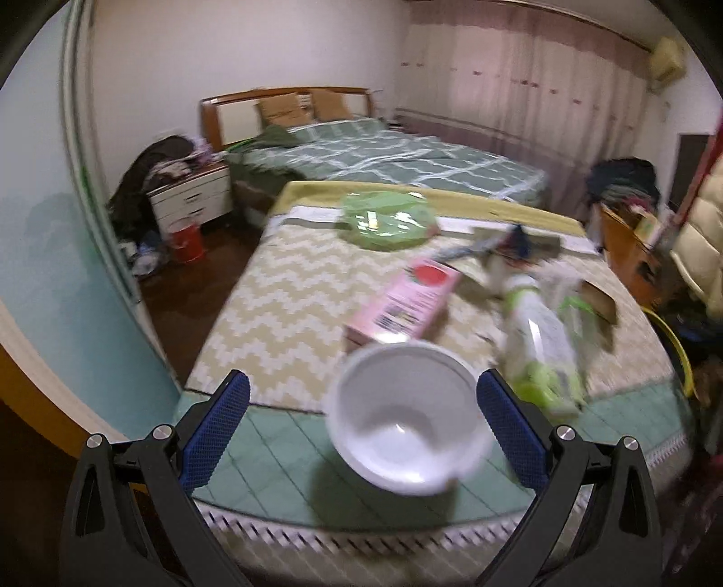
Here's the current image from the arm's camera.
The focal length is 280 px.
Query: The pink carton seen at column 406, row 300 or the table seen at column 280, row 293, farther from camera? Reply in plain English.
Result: The table is deeper.
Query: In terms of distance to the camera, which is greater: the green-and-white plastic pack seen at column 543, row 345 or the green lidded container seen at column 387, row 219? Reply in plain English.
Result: The green lidded container, it's more distant.
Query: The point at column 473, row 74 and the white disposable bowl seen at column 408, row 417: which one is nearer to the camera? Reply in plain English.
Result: The white disposable bowl seen at column 408, row 417 is closer.
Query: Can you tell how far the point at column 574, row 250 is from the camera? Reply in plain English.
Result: The depth is 399 millimeters.
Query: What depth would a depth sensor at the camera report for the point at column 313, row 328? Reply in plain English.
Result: The depth is 249 millimeters.
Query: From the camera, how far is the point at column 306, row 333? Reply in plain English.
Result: It's 243 millimeters away.
